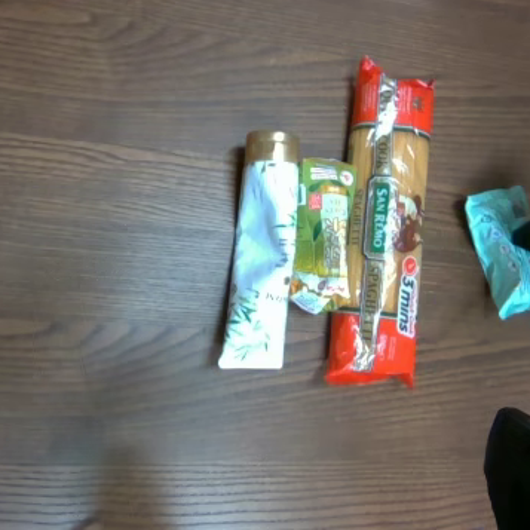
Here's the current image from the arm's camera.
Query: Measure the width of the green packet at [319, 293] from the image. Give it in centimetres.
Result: roughly 4.3 cm
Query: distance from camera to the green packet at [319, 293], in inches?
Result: Depth: 16.8 in.
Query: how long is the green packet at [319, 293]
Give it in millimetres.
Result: Approximately 138 mm.
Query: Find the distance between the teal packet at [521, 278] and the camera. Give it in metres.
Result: 0.464 m or so.
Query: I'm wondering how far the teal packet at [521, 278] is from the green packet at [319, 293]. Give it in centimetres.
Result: About 20.7 cm apart.
